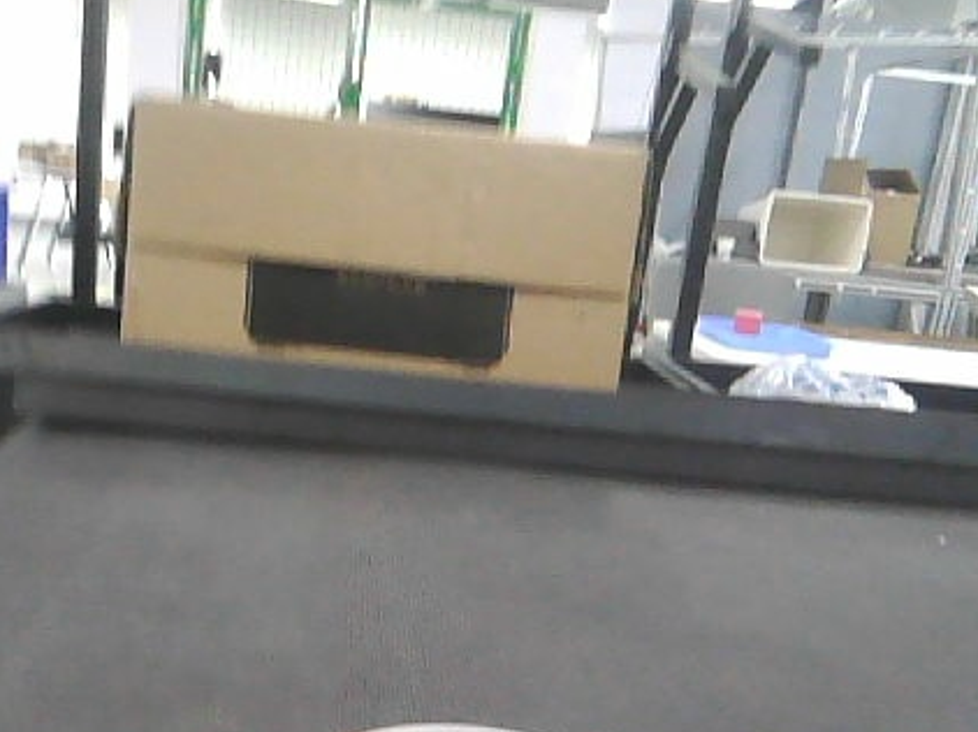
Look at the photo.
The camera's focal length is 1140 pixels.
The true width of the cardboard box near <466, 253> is 22.1 cm.
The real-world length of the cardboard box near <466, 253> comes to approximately 46.5 cm.
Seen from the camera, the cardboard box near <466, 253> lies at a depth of 103.1 cm.
